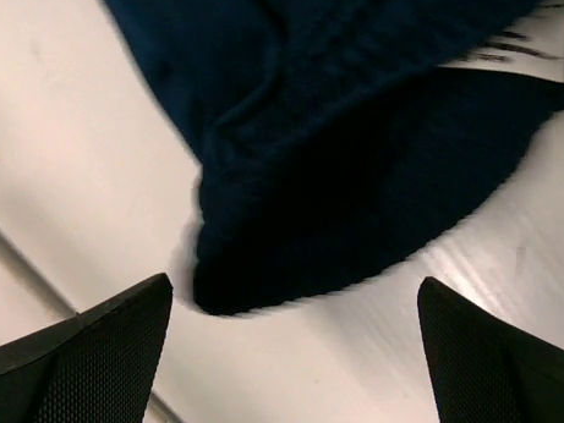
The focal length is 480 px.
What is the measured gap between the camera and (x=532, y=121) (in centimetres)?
13.8

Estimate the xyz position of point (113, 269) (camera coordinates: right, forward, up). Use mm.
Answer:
(-92, 269, -32)

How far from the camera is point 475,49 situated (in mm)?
125

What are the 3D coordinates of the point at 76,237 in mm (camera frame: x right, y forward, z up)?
(-112, 269, -15)

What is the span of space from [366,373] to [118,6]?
0.188 meters

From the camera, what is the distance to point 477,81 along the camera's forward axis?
5.21 inches

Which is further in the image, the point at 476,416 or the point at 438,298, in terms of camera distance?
the point at 438,298

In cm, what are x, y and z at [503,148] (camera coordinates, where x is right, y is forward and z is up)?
(6.6, 14.0, 1.9)

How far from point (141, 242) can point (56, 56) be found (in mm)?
93

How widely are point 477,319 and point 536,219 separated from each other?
0.253 feet

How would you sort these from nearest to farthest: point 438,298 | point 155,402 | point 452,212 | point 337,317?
point 438,298
point 452,212
point 337,317
point 155,402

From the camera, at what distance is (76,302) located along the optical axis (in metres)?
0.300

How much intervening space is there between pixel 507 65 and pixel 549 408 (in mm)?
96

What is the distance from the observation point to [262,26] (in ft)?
0.510

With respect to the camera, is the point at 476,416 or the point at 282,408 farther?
the point at 282,408

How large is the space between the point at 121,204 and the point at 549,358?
0.206 m

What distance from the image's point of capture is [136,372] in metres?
0.122

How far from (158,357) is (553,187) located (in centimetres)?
13.6

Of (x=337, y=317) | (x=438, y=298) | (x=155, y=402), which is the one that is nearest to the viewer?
(x=438, y=298)

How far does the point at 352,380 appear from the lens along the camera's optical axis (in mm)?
234

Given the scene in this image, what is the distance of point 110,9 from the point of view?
178 mm

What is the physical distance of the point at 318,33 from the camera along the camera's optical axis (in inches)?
5.32

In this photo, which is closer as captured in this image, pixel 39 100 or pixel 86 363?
pixel 86 363
